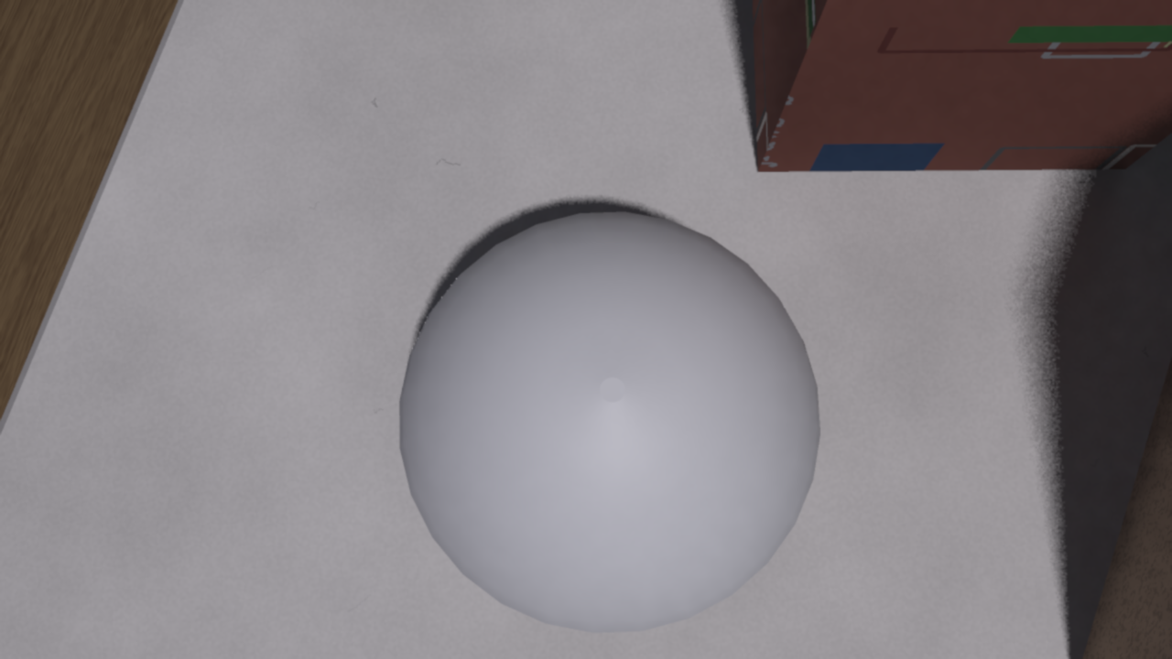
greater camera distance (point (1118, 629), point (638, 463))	point (1118, 629)
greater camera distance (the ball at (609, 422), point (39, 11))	point (39, 11)
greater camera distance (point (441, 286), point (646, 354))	point (441, 286)
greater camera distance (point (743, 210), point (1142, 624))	point (743, 210)
